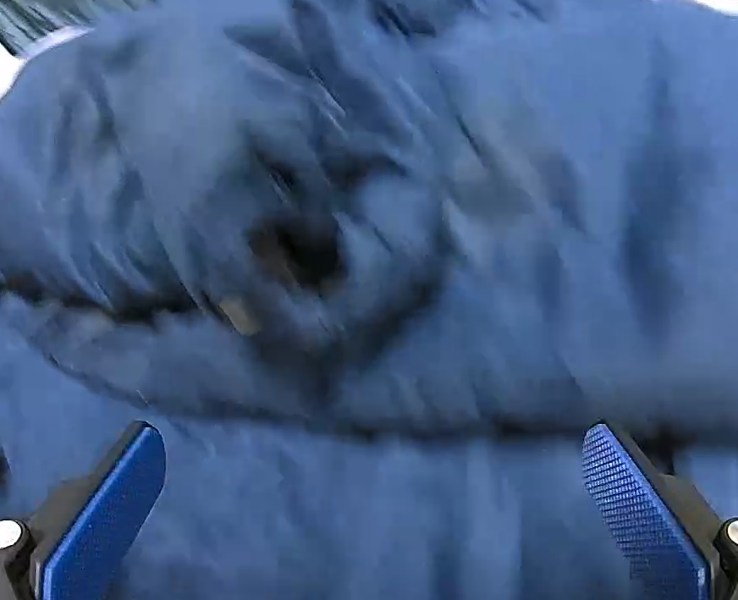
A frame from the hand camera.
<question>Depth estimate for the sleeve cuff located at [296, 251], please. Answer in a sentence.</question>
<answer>I'd estimate 21.0 centimetres.</answer>
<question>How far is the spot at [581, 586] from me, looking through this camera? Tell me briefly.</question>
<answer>Looks like 15.8 centimetres.</answer>
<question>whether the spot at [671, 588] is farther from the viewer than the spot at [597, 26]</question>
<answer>no</answer>
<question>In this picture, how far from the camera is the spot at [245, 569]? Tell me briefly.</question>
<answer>19.1 centimetres.</answer>
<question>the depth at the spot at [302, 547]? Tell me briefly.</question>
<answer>Somewhere near 19.1 centimetres.</answer>
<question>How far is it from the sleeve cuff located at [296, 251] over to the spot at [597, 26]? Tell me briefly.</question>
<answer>About 17.3 centimetres.</answer>
